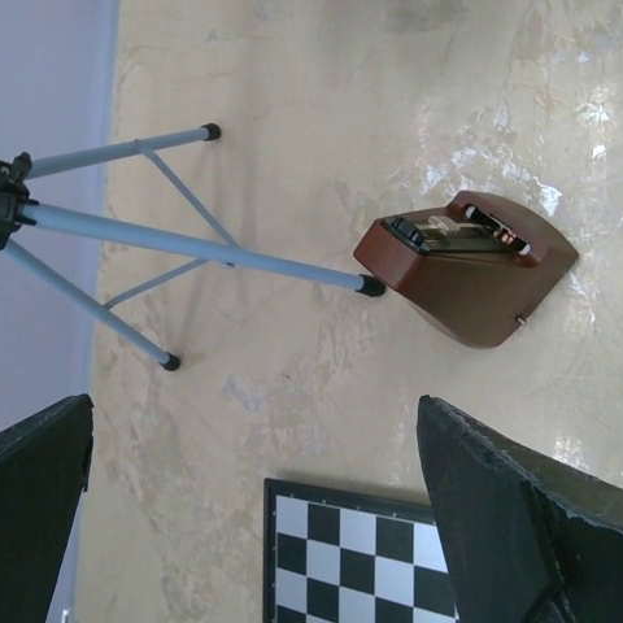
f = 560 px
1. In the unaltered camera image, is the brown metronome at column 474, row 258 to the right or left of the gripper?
right
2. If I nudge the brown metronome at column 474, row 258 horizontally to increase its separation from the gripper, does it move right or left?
right
